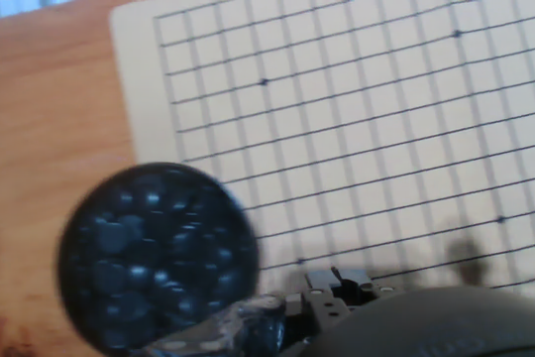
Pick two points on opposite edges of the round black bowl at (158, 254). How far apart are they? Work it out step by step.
True size ≈ 12.8 cm
Edge pixels: (61, 292), (240, 210)
Size in the image = √((240 - 61)² + (292 - 210)²) = 197 px
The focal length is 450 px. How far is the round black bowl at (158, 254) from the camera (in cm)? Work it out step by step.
Depth = focal length × true size / size in the image = 450 × 12.8 / 197 = 29.2 cm
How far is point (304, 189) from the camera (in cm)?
32.9
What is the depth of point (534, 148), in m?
0.319
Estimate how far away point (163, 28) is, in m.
0.344
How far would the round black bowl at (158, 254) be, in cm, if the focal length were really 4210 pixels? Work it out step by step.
Depth = focal length × true size / size in the image = 4210 × 12.8 / 197 = 273.5 cm
